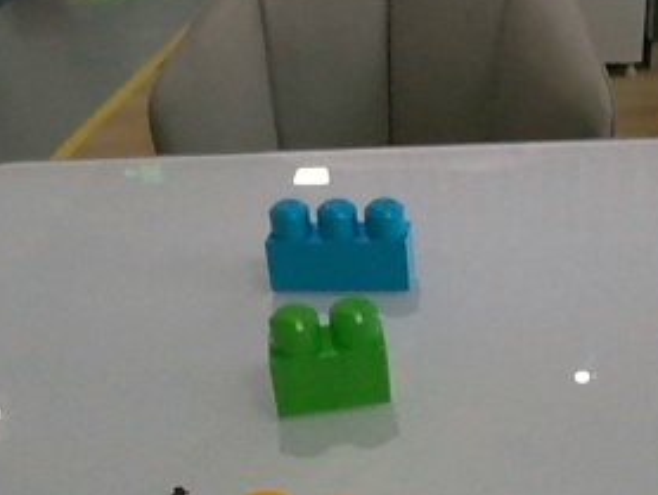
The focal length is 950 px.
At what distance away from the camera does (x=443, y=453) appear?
49.6cm

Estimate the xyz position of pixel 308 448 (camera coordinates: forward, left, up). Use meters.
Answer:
(0.514, 0.010, -0.109)

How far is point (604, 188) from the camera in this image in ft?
2.564

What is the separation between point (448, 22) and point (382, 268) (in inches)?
18.67

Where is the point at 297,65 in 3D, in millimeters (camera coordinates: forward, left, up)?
(1068, 32, 200)

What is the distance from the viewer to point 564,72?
95.2cm

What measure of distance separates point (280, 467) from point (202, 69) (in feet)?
1.995

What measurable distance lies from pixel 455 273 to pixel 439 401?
15.2cm

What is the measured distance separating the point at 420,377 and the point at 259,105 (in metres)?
0.567

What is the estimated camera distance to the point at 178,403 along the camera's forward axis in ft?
1.851

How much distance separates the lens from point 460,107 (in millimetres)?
1037

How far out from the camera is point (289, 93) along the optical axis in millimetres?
1077

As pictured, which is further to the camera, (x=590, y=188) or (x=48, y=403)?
(x=590, y=188)

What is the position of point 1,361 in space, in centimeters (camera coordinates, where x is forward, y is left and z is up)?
(63.0, 20.5, -7.3)

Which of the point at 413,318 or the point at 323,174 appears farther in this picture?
the point at 323,174

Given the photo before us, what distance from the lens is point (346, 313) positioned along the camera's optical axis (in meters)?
0.521

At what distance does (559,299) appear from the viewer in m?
0.622

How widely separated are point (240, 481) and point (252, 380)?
0.303 feet

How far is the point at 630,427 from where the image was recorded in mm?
495

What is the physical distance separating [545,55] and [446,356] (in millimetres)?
493
